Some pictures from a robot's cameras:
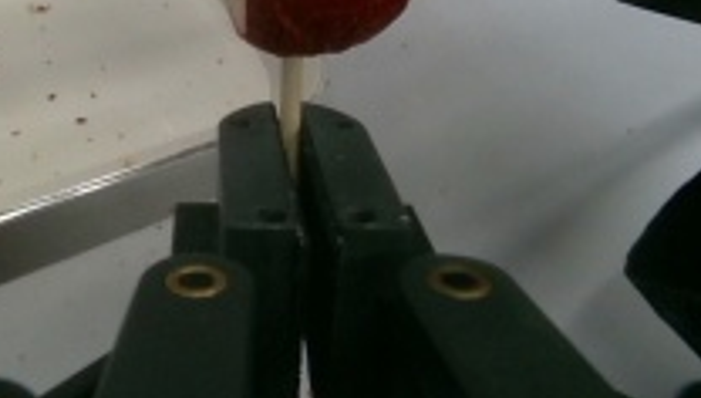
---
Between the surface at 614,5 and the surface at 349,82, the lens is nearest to the surface at 349,82.
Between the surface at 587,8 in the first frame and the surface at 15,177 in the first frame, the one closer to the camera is the surface at 15,177 in the first frame.
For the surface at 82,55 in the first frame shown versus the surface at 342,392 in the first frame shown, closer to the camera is the surface at 342,392 in the first frame shown.
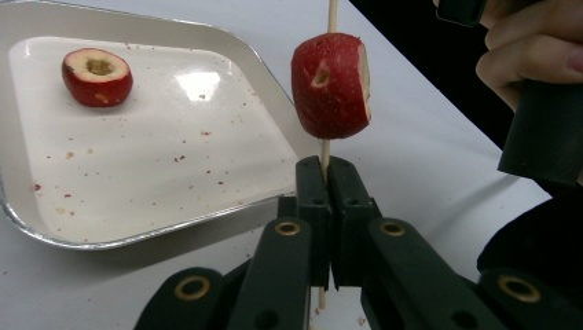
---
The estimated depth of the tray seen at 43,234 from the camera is 3.8 inches.
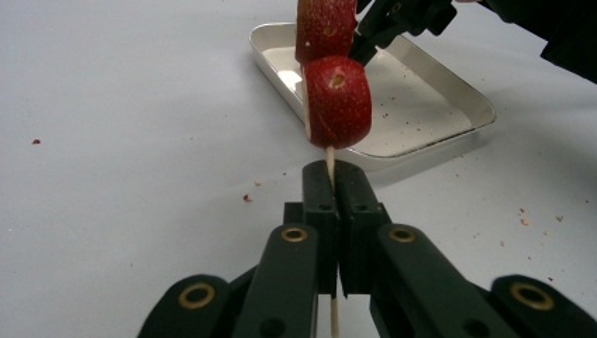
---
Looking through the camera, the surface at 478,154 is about 8.4 inches away.
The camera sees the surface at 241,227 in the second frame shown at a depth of 5.9 inches.
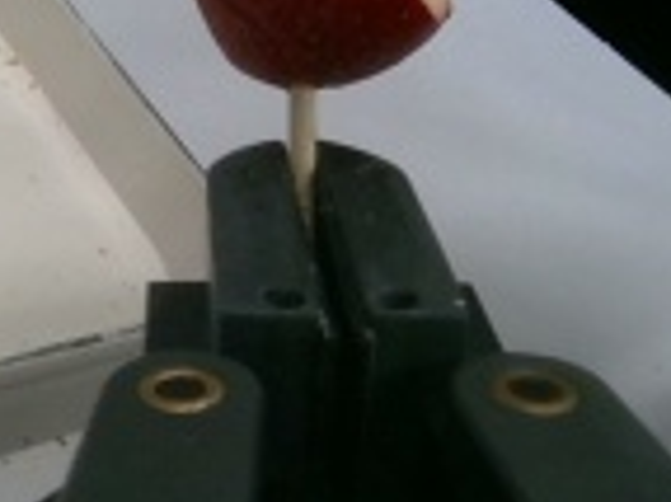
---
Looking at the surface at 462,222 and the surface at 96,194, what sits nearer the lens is the surface at 96,194.
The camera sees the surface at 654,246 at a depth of 13.7 inches.
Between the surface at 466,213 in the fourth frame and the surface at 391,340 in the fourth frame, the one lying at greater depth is the surface at 466,213 in the fourth frame.
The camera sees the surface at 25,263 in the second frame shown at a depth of 4.1 inches.
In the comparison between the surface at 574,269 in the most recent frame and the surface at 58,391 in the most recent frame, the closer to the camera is the surface at 58,391 in the most recent frame.
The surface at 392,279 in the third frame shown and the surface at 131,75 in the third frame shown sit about 7.7 inches from each other.
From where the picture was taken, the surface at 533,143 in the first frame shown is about 9.9 inches away.
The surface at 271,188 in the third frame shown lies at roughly 6.1 inches from the camera.
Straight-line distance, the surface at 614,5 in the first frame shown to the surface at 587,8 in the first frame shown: 0.8 inches.
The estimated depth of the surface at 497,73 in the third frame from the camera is 12.6 inches.
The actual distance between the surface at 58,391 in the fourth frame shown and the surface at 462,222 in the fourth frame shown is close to 5.9 inches.
